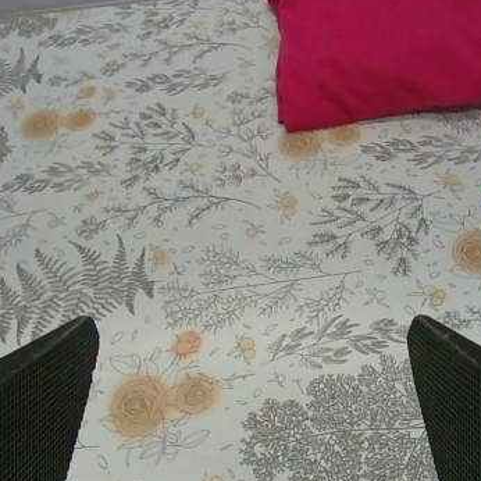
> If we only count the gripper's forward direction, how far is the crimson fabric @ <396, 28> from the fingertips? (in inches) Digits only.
15.0
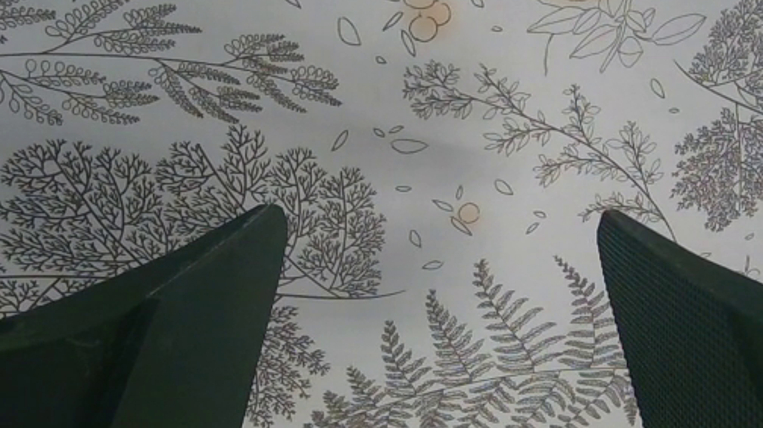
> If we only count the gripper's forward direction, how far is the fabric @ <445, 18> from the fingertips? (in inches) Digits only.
2.3
